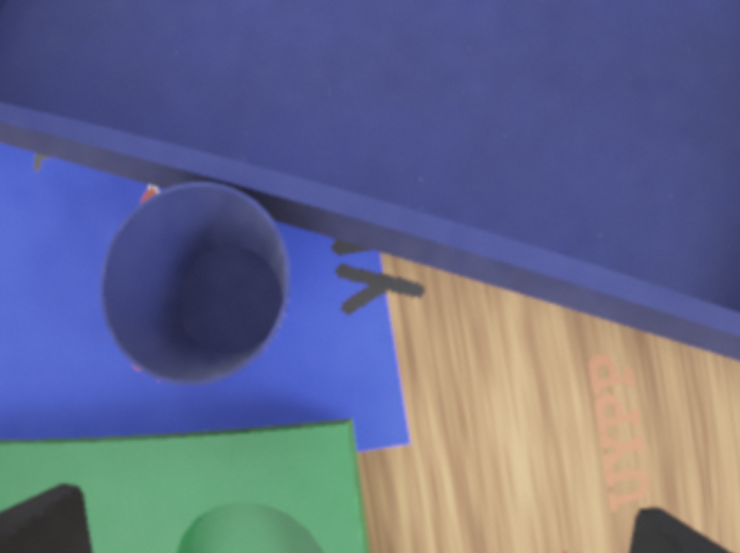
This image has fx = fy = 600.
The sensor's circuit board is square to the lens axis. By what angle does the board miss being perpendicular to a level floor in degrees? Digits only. 80
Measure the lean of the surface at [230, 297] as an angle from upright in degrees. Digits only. 90
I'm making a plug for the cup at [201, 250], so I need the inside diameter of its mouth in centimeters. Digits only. 4.4
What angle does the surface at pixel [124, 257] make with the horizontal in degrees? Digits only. 78
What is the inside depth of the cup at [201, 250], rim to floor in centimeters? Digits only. 3.2
